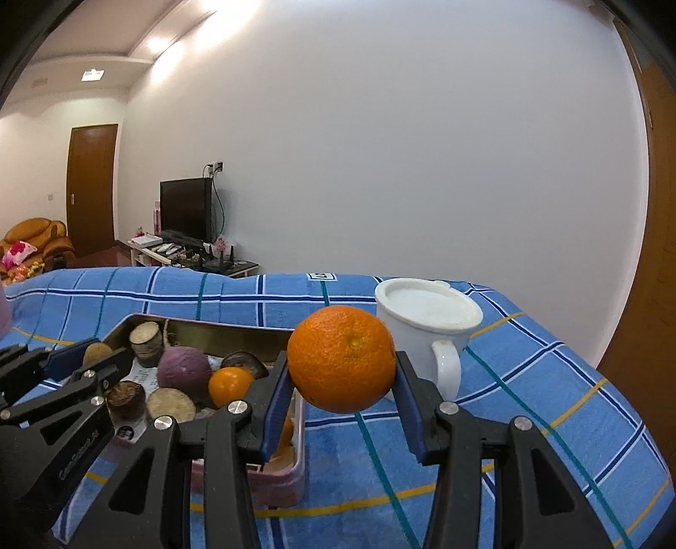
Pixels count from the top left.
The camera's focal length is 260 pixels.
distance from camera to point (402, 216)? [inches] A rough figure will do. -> 44
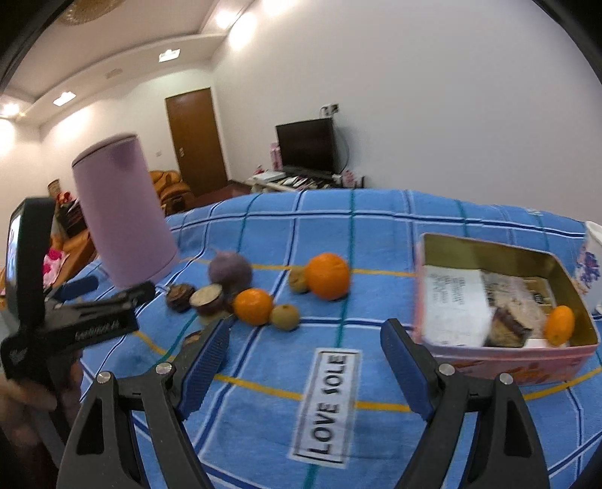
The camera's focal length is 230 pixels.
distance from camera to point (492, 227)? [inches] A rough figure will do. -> 9
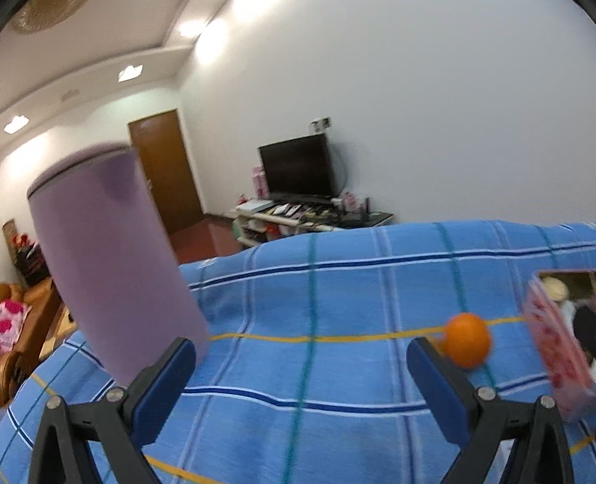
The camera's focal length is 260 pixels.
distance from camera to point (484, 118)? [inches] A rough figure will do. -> 34
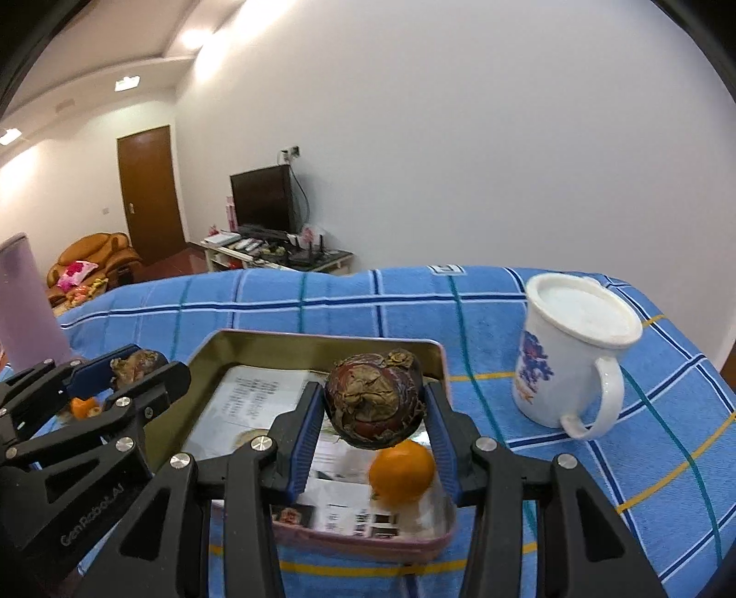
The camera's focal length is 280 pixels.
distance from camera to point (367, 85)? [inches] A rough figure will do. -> 42
